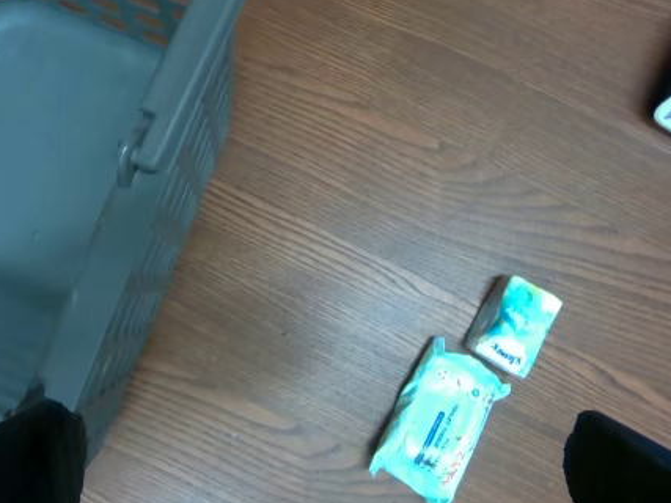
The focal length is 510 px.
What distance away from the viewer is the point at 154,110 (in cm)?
17.9

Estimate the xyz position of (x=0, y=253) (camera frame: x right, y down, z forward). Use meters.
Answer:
(-0.271, 0.002, 0.403)

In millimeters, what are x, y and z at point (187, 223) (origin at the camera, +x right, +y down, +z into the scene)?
(-117, -22, 402)

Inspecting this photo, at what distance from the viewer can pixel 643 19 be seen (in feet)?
1.66

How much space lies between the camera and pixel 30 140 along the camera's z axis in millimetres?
414

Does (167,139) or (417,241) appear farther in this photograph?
(417,241)

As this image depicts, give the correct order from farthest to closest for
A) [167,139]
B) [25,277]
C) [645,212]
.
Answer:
1. [645,212]
2. [25,277]
3. [167,139]

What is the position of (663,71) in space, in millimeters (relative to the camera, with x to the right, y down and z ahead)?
(320, -176, 502)

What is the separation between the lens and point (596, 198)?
48.2cm

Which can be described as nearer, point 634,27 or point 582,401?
point 582,401

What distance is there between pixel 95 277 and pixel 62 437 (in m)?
0.10

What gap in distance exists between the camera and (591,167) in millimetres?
484

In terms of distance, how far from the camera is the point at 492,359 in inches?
16.92

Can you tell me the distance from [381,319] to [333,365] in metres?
0.06

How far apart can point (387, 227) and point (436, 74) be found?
152 millimetres

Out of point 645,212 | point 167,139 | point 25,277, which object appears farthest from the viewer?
point 645,212

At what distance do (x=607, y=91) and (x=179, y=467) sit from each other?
1.705 ft

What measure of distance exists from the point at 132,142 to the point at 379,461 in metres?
0.34

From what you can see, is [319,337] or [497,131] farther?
[497,131]

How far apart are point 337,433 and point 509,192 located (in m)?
0.27

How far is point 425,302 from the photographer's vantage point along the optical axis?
45.6 cm

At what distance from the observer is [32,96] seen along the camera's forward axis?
417 mm

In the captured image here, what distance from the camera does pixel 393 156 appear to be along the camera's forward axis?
0.47 meters
